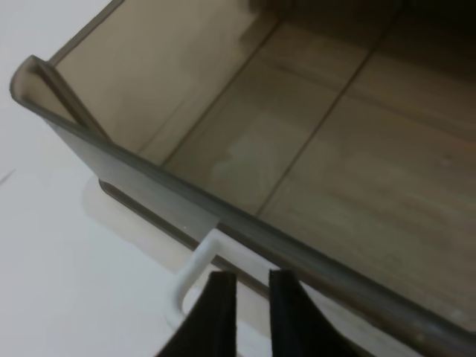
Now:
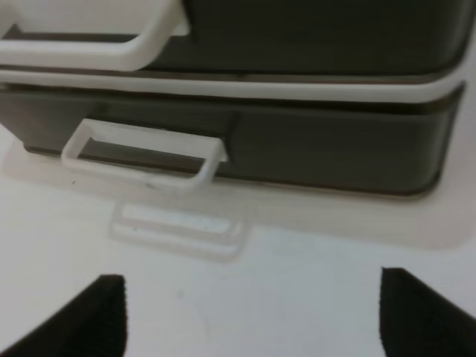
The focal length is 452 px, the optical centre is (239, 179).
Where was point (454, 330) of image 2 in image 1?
on the gripper
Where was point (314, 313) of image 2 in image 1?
out of view
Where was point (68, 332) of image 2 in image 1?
on the gripper
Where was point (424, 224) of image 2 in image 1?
out of view
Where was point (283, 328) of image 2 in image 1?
out of view
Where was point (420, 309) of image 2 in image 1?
on the gripper
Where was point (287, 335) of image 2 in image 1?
out of view
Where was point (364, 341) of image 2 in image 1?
out of view
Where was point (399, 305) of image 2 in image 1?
on the gripper
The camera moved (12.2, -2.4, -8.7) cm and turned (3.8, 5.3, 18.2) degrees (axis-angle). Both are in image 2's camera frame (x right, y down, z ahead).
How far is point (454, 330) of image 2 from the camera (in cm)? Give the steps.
Match in image 1: it moves with the camera, so can't triangulate
Depth by eye: about 8.5 cm
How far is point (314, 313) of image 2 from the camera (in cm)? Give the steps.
Match in image 1: out of view, so can't triangulate
Depth by eye: about 25.5 cm
